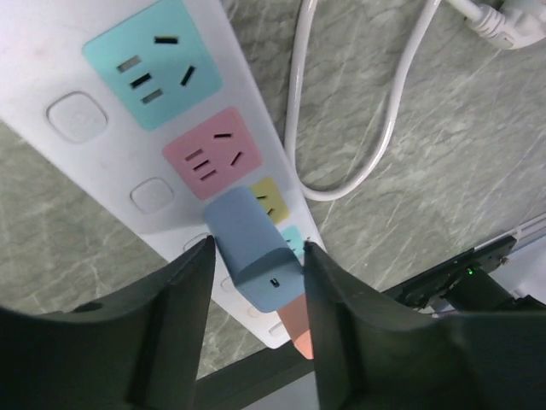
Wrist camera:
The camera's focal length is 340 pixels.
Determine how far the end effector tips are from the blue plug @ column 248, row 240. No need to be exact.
11 mm

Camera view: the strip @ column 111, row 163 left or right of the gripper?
left

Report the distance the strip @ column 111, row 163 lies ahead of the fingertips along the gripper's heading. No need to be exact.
9 mm

